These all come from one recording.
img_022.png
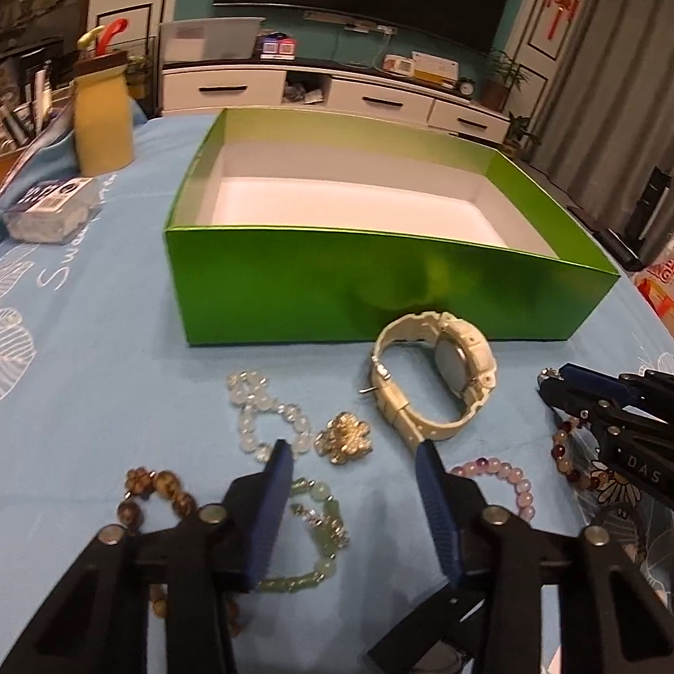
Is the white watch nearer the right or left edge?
Right
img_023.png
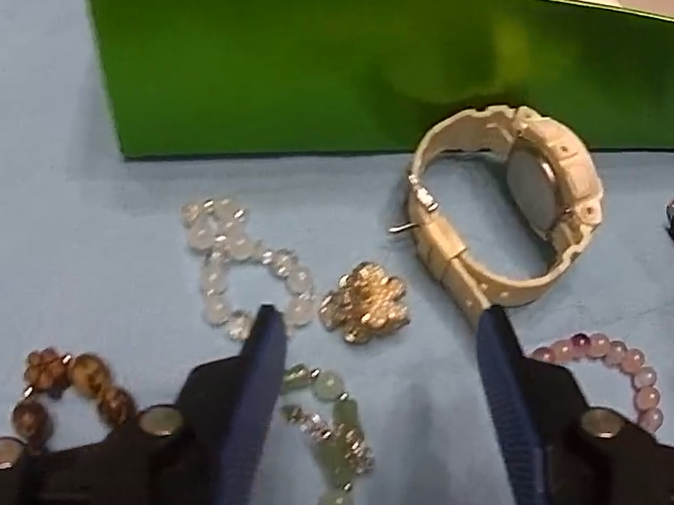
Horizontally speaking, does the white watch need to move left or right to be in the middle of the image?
Left
